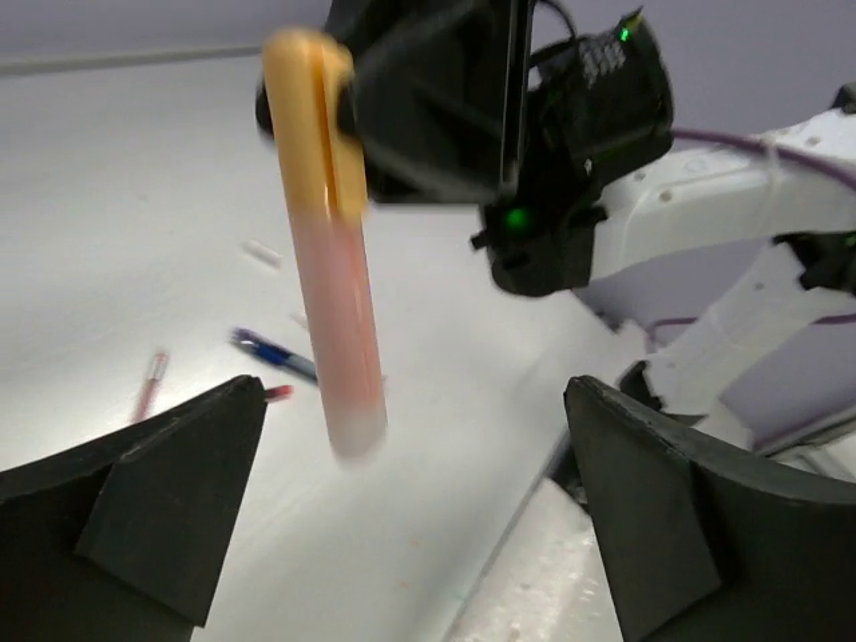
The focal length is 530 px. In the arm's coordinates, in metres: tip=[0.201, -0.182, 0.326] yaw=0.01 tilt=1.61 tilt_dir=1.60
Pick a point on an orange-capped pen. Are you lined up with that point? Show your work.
Orange-capped pen: at (308, 67)
Going straight down, the gripper lands at: (379, 425)
Error right in the picture ~ -0.053 m
Error up in the picture ~ 0.045 m
Picture right, in the arm's axes = (cos(yaw), sin(yaw)) = (cos(0.01), sin(0.01)) = (1.000, 0.010)
Picture up, in the arm's axes = (-sin(yaw), cos(yaw)) = (-0.010, 1.000)
Move = error right * picture right + error up * picture up = -0.053 * (1.000, 0.010) + 0.045 * (-0.010, 1.000) = (-0.053, 0.044) m
Goal = tip + move = (0.201, -0.182) + (-0.053, 0.044) = (0.148, -0.138) m
Distance to move = sqrt((-0.053)**2 + 0.044**2) = 0.069 m
Lined up (within 0.02 m)? 0.069 >= 0.02, so no
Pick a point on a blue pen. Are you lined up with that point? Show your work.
Blue pen: at (257, 347)
Going straight down, the gripper lands at: (379, 425)
Error right in the picture ~ -0.030 m
Error up in the picture ~ 0.232 m
Picture right, in the arm's axes = (cos(yaw), sin(yaw)) = (cos(0.01), sin(0.01)) = (1.000, 0.010)
Picture up, in the arm's axes = (-sin(yaw), cos(yaw)) = (-0.010, 1.000)
Move = error right * picture right + error up * picture up = -0.030 * (1.000, 0.010) + 0.232 * (-0.010, 1.000) = (-0.032, 0.232) m
Goal = tip + move = (0.201, -0.182) + (-0.032, 0.232) = (0.169, 0.050) m
Distance to move = sqrt((-0.032)**2 + 0.232**2) = 0.234 m
Lined up (within 0.02 m)? 0.234 >= 0.02, so no
